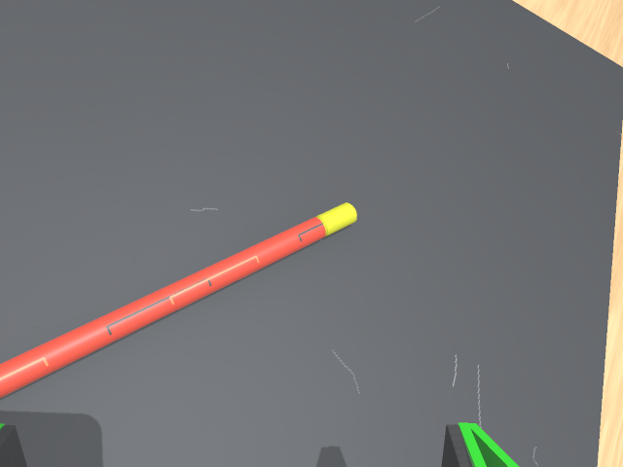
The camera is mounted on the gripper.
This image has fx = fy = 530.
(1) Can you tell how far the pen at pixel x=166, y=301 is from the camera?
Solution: 5.8 in or so.
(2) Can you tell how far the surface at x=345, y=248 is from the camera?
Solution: 7.1 in or so.
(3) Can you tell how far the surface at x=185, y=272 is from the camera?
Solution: 6.3 in or so.
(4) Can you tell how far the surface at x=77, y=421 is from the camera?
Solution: 5.3 in or so.
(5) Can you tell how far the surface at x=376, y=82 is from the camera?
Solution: 8.5 in or so.
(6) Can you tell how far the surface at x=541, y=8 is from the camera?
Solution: 11.0 in or so.
